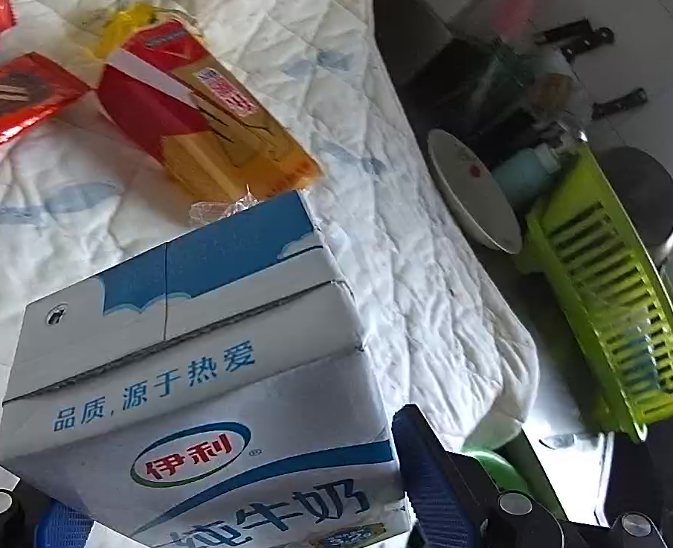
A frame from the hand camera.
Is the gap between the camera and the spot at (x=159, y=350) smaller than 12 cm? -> yes
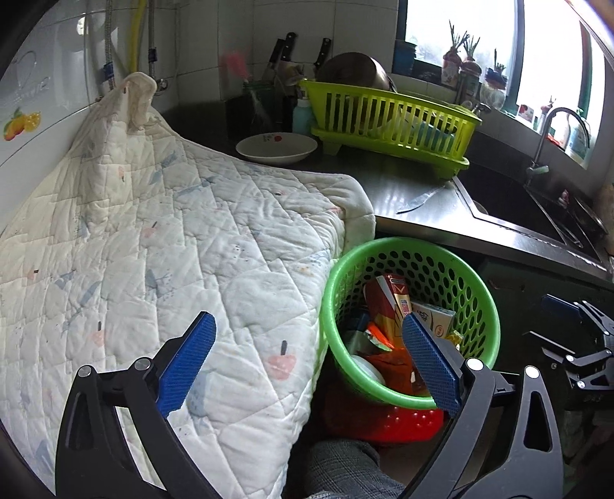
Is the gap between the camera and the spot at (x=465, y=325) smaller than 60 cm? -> yes
